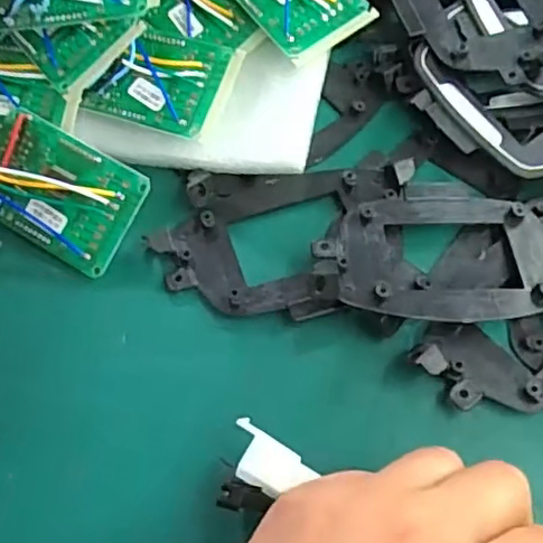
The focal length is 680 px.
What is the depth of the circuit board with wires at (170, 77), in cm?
32.3
